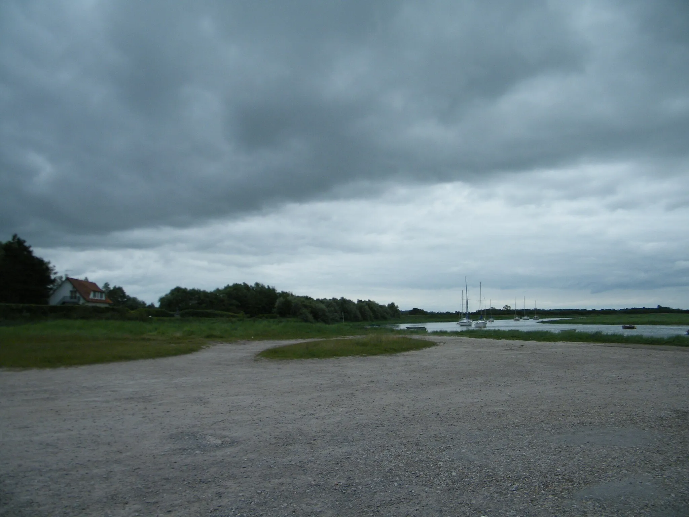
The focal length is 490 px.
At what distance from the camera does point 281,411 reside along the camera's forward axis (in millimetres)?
9828

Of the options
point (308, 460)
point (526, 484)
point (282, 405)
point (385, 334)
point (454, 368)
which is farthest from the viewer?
point (385, 334)

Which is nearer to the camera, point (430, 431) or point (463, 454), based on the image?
point (463, 454)

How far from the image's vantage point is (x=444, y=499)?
16.9ft

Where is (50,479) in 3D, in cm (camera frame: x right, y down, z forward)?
(-349, 262, 586)

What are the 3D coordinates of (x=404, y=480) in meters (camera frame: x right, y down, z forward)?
(0.70, 2.57, 5.73)

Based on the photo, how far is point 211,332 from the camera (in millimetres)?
38781

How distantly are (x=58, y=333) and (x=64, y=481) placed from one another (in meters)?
31.5

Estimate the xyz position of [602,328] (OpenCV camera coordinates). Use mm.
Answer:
(37711, 10209, 72250)

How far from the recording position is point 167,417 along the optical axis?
30.7 ft

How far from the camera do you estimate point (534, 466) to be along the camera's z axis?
20.1ft

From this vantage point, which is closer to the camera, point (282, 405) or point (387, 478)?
point (387, 478)

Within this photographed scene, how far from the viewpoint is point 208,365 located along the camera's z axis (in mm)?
19078

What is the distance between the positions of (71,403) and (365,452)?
24.2ft

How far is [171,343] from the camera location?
29562mm

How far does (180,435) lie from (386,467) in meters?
3.66

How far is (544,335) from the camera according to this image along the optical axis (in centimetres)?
4206

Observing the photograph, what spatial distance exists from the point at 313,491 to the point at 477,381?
951 centimetres

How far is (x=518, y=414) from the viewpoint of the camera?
30.3 feet

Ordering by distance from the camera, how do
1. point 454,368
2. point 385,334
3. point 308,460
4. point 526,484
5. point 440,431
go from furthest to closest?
point 385,334 > point 454,368 > point 440,431 > point 308,460 > point 526,484

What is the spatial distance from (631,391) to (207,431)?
9.84 metres

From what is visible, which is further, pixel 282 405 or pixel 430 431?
pixel 282 405

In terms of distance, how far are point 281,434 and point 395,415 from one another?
234cm
